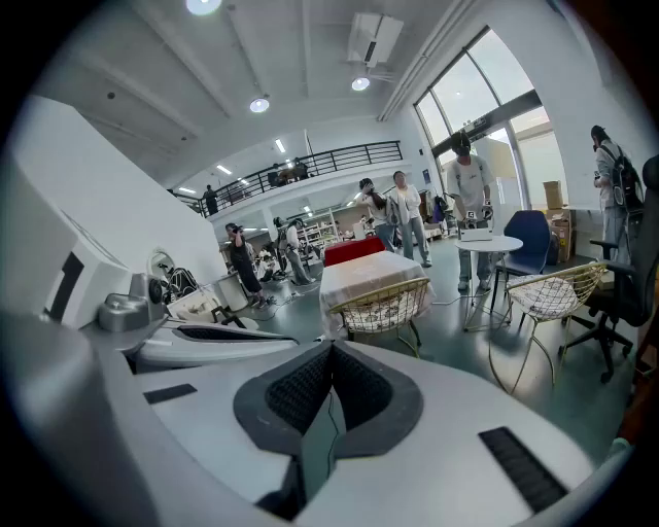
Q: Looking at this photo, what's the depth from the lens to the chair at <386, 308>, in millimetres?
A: 869 millimetres
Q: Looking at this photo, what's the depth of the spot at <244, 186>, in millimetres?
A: 4531 millimetres
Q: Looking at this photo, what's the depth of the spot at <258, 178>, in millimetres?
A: 4471 millimetres
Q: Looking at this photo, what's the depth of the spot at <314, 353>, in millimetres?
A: 85 millimetres
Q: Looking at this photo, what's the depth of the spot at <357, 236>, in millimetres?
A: 2098 millimetres
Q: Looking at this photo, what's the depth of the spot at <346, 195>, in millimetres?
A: 5074 millimetres
